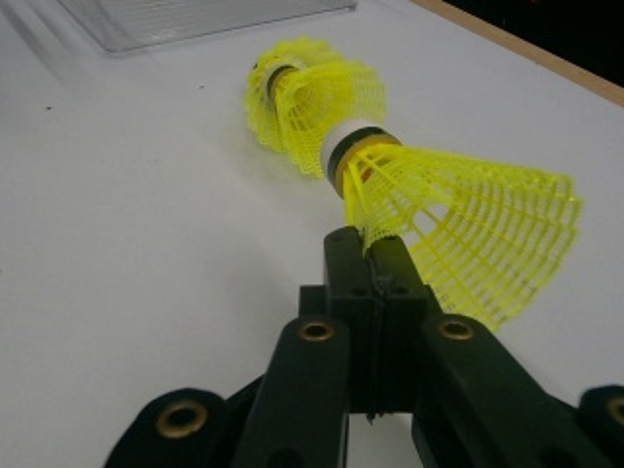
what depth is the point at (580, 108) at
I'd say 34.2 centimeters.
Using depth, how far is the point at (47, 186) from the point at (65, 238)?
About 4.0 centimeters apart.
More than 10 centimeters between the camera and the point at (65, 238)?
yes
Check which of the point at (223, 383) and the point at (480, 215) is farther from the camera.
The farther one is the point at (223, 383).
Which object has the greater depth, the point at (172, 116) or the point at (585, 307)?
The point at (172, 116) is farther.
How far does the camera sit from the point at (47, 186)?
That's 21.6 centimeters.
